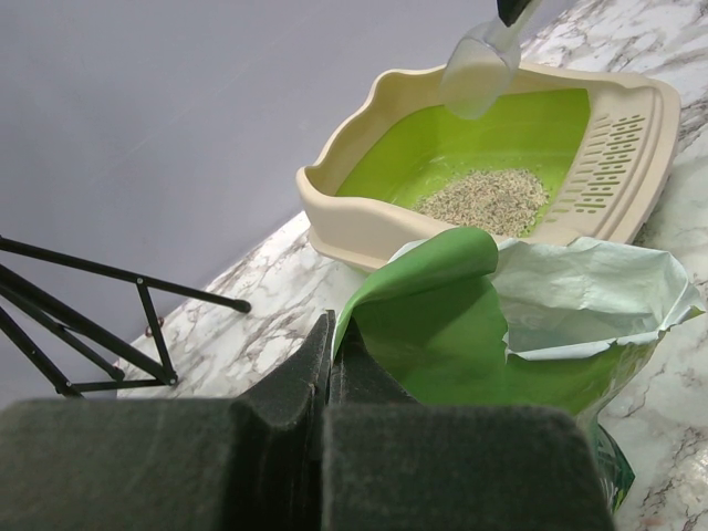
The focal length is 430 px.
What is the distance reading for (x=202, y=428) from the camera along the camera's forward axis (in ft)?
0.108

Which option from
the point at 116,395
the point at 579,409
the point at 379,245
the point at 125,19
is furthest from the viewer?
the point at 116,395

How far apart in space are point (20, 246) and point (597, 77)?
2.033 ft

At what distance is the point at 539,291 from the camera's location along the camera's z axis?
0.214m

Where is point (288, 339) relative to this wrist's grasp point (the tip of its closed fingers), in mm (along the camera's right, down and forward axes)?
(-83, 70, 413)

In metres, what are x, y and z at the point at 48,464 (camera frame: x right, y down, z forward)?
(-0.022, 0.014, 0.031)

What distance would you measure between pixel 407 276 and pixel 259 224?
0.666 m

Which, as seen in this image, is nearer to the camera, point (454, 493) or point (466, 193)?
point (454, 493)

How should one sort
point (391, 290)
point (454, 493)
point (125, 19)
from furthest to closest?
point (125, 19) → point (391, 290) → point (454, 493)

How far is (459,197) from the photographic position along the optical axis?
1.821 ft

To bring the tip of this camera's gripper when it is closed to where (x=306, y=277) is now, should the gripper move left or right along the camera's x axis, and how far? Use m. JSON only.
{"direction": "left", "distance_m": 0.066}

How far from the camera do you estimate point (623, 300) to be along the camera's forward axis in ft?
0.658

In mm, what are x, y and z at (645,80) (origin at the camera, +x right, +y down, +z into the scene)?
(264, -175, 392)

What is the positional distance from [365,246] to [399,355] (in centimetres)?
30.4

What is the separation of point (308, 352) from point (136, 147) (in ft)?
2.059

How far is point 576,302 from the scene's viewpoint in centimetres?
21.0

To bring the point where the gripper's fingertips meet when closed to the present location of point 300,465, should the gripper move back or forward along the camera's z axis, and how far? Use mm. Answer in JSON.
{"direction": "back", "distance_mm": 95}

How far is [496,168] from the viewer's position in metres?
0.569

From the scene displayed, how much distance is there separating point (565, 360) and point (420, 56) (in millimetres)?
673

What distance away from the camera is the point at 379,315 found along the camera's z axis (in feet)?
0.444

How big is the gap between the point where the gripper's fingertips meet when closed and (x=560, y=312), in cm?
12.4

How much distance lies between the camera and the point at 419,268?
0.120m

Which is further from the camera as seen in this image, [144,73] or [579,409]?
[144,73]

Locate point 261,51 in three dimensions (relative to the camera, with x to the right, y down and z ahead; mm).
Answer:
(-137, -314, 616)

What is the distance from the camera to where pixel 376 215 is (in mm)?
397

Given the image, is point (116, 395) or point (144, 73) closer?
point (144, 73)

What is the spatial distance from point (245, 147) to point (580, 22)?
0.583m
